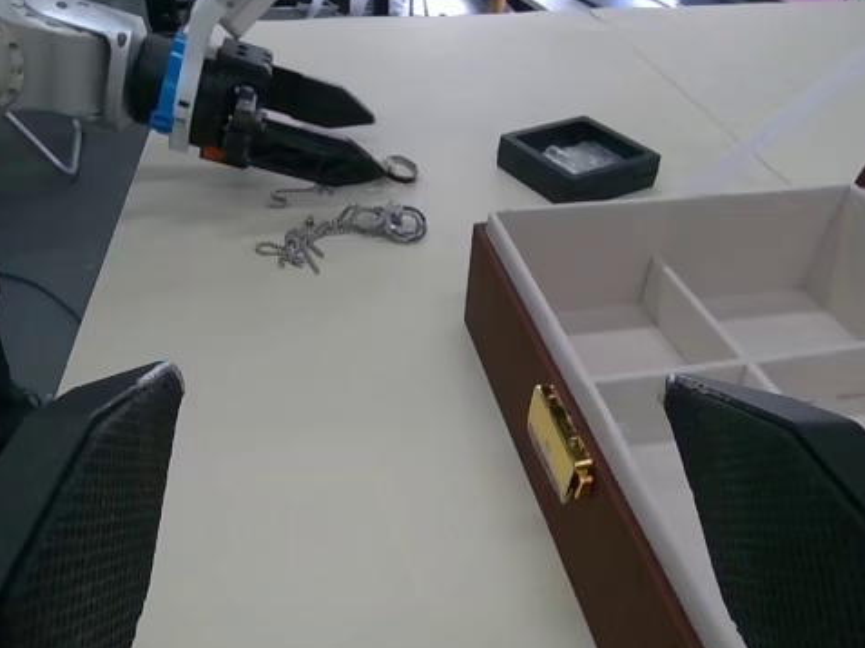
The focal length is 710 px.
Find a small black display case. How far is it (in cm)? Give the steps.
Pixel: (523, 158)
Opposite edges: (497, 165), (655, 153)
Size in pixels = sqrt((655 - 497)^2 + (165 - 153)^2) = 158 px
True size ≈ 9.1 cm
Distance from the camera = focal length * true size / size in pixels = 710 * 9.1 / 158 = 40.9 cm
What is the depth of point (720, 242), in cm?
30.2
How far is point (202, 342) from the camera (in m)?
0.31
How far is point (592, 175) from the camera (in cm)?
39.2
